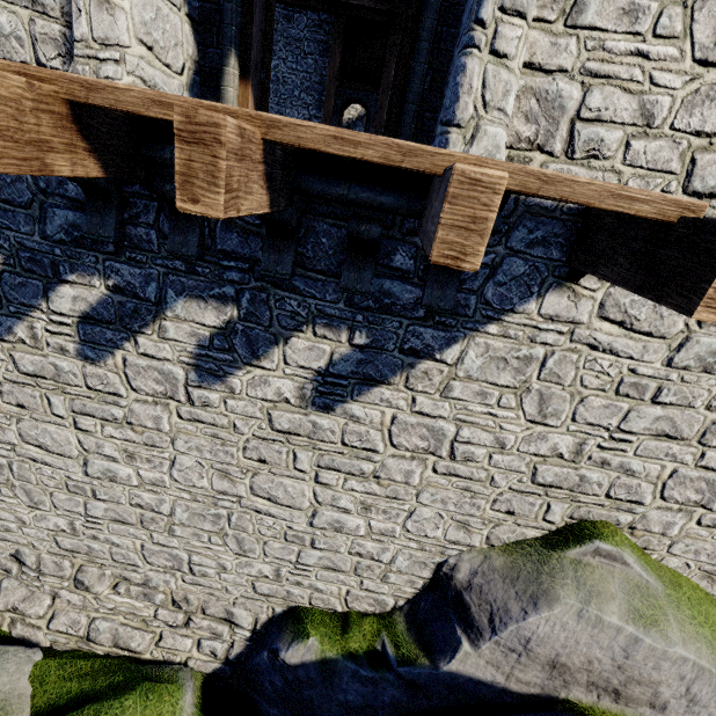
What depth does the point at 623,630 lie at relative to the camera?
4.53 meters

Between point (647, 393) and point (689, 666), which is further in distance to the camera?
point (689, 666)

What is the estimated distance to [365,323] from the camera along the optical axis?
13.9 feet

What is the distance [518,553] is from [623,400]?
102 inches

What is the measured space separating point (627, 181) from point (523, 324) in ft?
5.10

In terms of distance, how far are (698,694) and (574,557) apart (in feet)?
7.04

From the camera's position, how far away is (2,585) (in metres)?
6.84

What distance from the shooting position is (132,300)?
440 centimetres

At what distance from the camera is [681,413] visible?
428 cm

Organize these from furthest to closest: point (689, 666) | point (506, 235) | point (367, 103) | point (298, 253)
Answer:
point (367, 103), point (689, 666), point (298, 253), point (506, 235)

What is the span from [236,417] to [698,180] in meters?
5.48

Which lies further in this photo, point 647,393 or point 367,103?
point 367,103

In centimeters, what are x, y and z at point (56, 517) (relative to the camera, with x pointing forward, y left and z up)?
(613, 503, -266)

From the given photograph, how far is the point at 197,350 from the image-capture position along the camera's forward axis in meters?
4.58

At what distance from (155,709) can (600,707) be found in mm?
6660

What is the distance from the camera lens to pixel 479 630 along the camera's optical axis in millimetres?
5206

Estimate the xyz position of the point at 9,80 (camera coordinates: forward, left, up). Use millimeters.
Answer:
(2141, 1997, 1591)

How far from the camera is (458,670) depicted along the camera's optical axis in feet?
17.4

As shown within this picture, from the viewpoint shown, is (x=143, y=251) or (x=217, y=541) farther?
(x=217, y=541)

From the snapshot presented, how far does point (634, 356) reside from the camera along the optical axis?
4.07 m

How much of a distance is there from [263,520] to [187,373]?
102 inches

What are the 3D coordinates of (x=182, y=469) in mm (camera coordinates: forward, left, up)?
(5413, 2576, -1642)

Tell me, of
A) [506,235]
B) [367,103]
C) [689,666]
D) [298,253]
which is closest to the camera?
[506,235]
